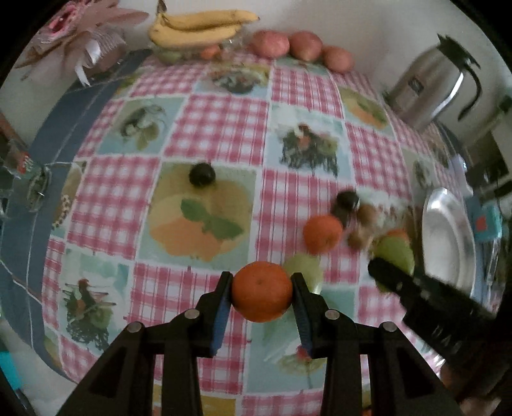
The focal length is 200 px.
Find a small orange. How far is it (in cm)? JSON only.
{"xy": [322, 231], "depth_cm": 17.4}
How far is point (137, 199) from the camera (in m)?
0.191
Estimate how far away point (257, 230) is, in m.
0.200
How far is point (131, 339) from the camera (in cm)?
5.3
